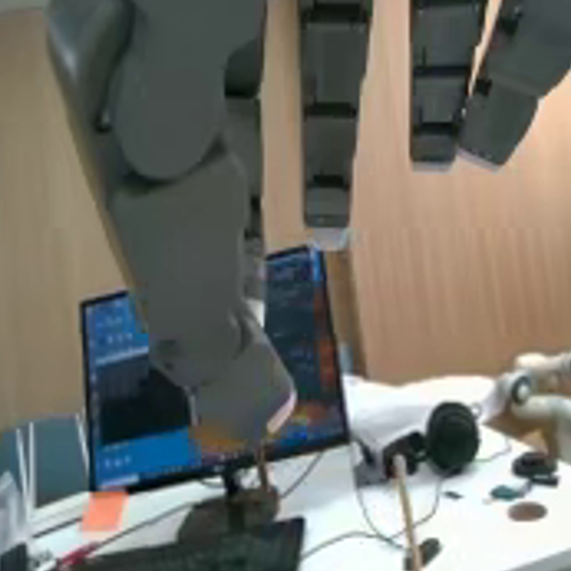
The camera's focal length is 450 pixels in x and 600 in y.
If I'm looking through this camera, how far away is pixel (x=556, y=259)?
About 262 cm from the camera.
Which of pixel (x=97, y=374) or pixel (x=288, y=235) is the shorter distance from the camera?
Pretty sure it's pixel (x=97, y=374).
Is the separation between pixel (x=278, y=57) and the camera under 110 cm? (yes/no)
no
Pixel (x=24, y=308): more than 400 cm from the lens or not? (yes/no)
no
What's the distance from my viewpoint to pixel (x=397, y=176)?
Around 252 cm.
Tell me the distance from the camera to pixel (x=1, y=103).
About 256 cm from the camera.
